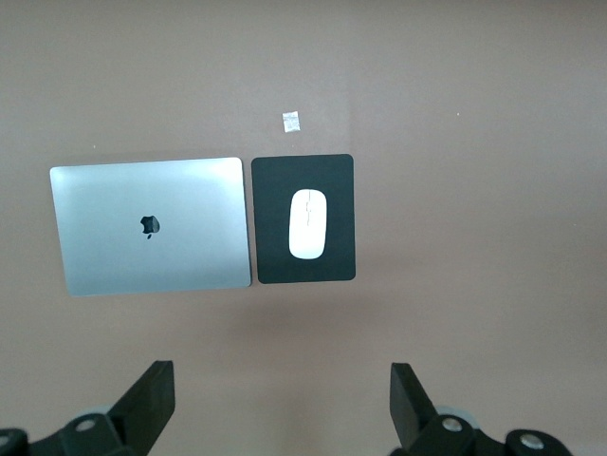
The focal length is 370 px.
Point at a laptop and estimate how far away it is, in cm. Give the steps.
Location: (150, 227)
Endpoints: (58, 232), (245, 222)
Size in pixels = sqrt((245 - 58)^2 + (232 - 222)^2) = 187 px
True size: about 30.4 cm
Depth = focal length * true size / size in pixels = 370 * 30.4 / 187 = 60.1 cm
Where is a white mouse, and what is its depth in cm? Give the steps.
Location: (308, 203)
Endpoints: (307, 189), (307, 258)
Size in pixels = 258 - 189 = 69 px
True size: about 11.3 cm
Depth = focal length * true size / size in pixels = 370 * 11.3 / 69 = 60.6 cm
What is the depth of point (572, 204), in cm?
60.3
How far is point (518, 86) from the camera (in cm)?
57.2
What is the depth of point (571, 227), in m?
0.61
